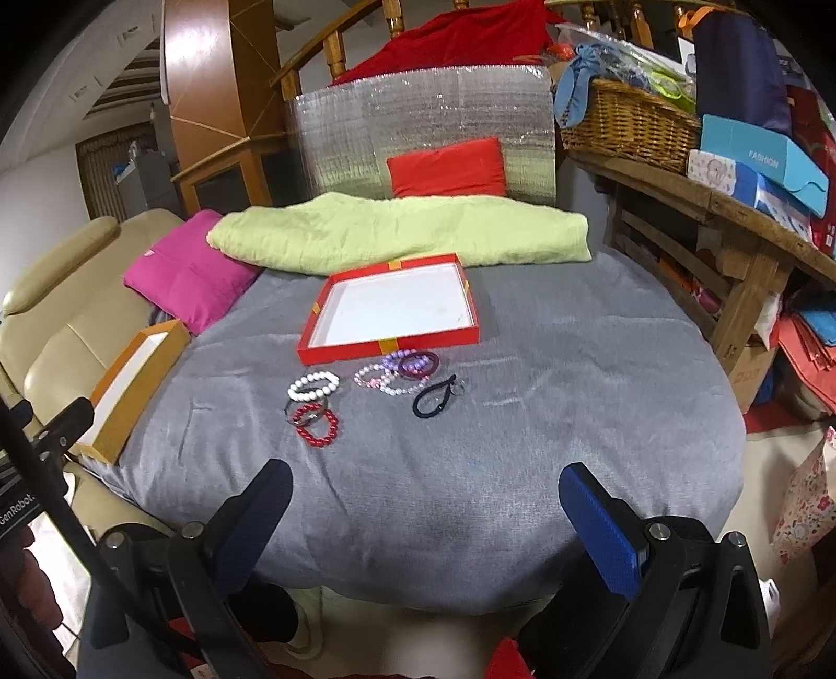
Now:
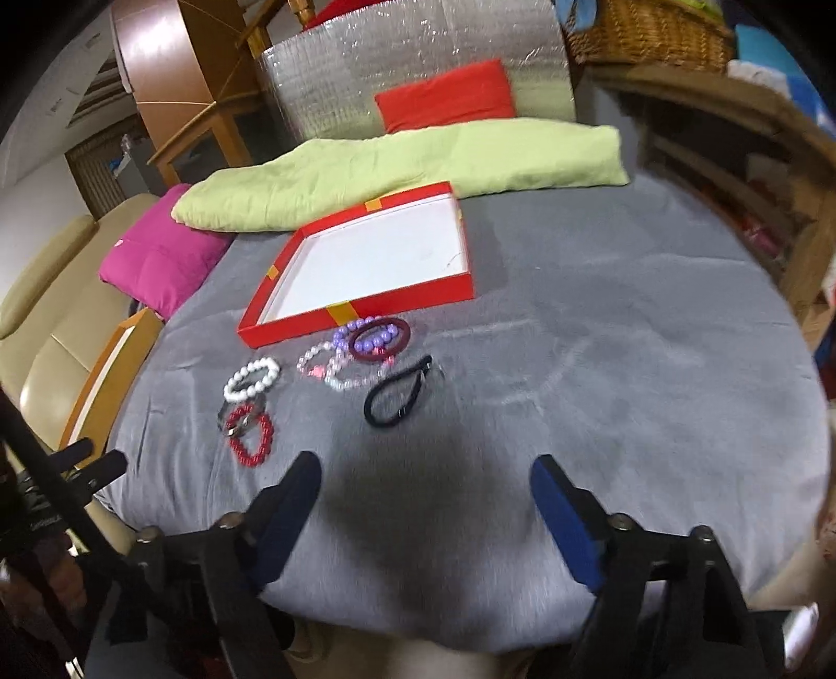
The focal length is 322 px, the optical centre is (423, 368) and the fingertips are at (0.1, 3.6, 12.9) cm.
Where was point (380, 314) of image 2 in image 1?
[414, 348]
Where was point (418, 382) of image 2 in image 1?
[448, 391]
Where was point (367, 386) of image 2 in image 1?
[412, 393]
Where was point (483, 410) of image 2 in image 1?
[489, 407]
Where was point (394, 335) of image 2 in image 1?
[427, 362]
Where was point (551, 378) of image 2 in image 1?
[530, 390]
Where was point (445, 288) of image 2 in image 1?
[460, 335]
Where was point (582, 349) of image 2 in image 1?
[549, 374]
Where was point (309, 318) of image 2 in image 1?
[360, 347]
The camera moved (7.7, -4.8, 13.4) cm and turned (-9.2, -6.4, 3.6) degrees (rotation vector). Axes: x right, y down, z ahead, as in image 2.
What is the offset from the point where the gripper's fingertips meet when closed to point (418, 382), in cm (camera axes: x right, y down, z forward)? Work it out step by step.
In image 1: (448, 391)
Lens distortion: small
Without the rotation = (448, 391) rotated by (9.2, 6.4, -3.6) degrees = (485, 336)
Disparity in x = 485 - 418 = 67 px
Pixels from centre = 485 - 423 = 62 px
Depth = (focal length * move right - pixels from centre * move ahead) / disparity = (322 * 7.7 - 62 * 13.4) / 67 = (2479.4 - 830.8) / 67 = 1648.6 / 67 = 24.6 cm
Right of the camera = (x - centre x) * depth / focal length = (418 - 423) * 24.6 / 322 = -0.4 cm
Down from the camera = (y - centre y) * depth / focal length = (382 - 368) * 24.6 / 322 = 1.1 cm
From the fingertips = (right, down, depth) - fingertips = (-0.4, 1.1, 24.6) - (0.1, 3.6, 12.9) = (-0.5, -2.5, 11.7) cm
Between the fingers? no
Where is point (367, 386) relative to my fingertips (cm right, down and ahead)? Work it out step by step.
In image 1: (412, 393)
Lens distortion: small
Without the rotation = (412, 393) rotated by (9.2, 6.4, -3.6) degrees = (448, 341)
Disparity in x = 448 - 367 = 81 px
Pixels from centre = 448 - 423 = 25 px
Depth = (focal length * move right - pixels from centre * move ahead) / disparity = (322 * 7.7 - 25 * 13.4) / 81 = (2479.4 - 335) / 81 = 2144.4 / 81 = 26.5 cm
Right of the camera = (x - centre x) * depth / focal length = (367 - 423) * 26.5 / 322 = -4.6 cm
Down from the camera = (y - centre y) * depth / focal length = (386 - 368) * 26.5 / 322 = 1.5 cm
From the fingertips = (right, down, depth) - fingertips = (-4.6, 1.5, 26.5) - (0.1, 3.6, 12.9) = (-4.7, -2.1, 13.6) cm
Between the fingers? no
